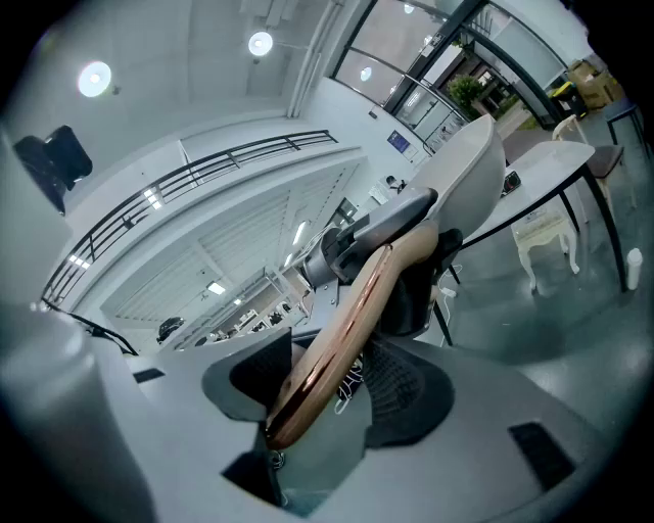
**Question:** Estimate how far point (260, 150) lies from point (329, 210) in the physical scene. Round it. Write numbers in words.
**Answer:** two hundred seventy-one centimetres

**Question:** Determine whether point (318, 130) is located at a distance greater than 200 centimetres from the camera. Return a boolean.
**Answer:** true

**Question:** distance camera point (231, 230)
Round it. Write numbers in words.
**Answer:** two hundred seventeen centimetres

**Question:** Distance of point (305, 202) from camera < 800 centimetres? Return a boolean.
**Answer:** true

